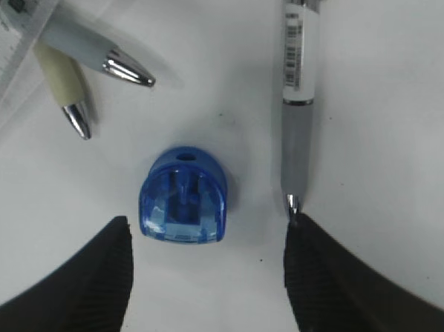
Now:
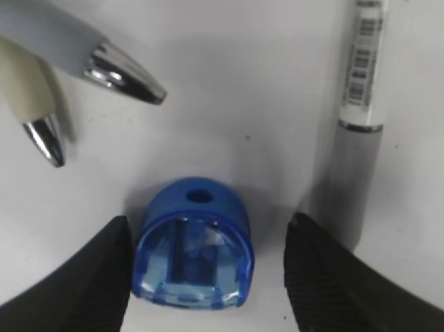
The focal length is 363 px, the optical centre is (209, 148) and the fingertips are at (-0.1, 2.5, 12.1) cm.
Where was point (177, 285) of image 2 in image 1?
[173, 225]
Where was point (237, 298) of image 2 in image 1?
[216, 234]
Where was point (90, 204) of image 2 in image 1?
[110, 168]
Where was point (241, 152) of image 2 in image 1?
[217, 126]
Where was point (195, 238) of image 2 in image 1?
[184, 187]
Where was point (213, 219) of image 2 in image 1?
[195, 172]
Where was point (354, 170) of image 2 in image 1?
[296, 134]
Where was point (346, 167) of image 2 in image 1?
[290, 132]
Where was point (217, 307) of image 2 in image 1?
[203, 242]
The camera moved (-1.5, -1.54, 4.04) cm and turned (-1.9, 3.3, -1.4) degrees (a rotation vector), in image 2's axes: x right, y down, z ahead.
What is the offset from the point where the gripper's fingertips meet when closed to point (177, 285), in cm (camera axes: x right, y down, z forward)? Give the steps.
In image 1: (173, 225)
Lens distortion: small
Corrected for the turn = (173, 225) rotated by (1.9, -3.3, 1.4) degrees = (150, 212)
Disparity in y = 212 − 285 = -73 px
Pixels from centre = 212 − 148 = 64 px
Depth = (focal length × move down − pixels from centre × move ahead) / disparity = (363 × (-1.54) − 64 × 4.04) / (-73) = (-559.02 − 258.56) / (-73) = -817.58 / (-73) = 11.2 cm
Right of the camera = (x − centre x) × depth / focal length = (177 − 209) × 11.2 / 363 = -1.0 cm
Down from the camera = (y − centre y) × depth / focal length = (285 − 148) × 11.2 / 363 = 4.2 cm
From the fingertips = (right, down, depth) − fingertips = (-1.0, 4.2, 11.2) − (-0.1, 2.5, 12.1) = (-0.9, 1.7, -0.9) cm
If I closed now, would that point be between the fingertips? maybe
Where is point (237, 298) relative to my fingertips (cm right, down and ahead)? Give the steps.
In image 1: (216, 234)
Lens distortion: small
Corrected for the turn = (216, 234) rotated by (1.9, -3.3, 1.4) degrees = (193, 221)
Disparity in y = 221 − 298 = -77 px
Pixels from centre = 221 − 148 = 73 px
Depth = (focal length × move down − pixels from centre × move ahead) / disparity = (363 × (-1.54) − 73 × 4.04) / (-77) = (-559.02 − 294.92) / (-77) = -853.94 / (-77) = 11.1 cm
Right of the camera = (x − centre x) × depth / focal length = (237 − 209) × 11.1 / 363 = 0.9 cm
Down from the camera = (y − centre y) × depth / focal length = (298 − 148) × 11.1 / 363 = 4.6 cm
From the fingertips = (right, down, depth) − fingertips = (0.9, 4.6, 11.1) − (-0.1, 2.5, 12.1) = (1.0, 2.1, -1.0) cm
If I closed now, would that point be between the fingertips? maybe
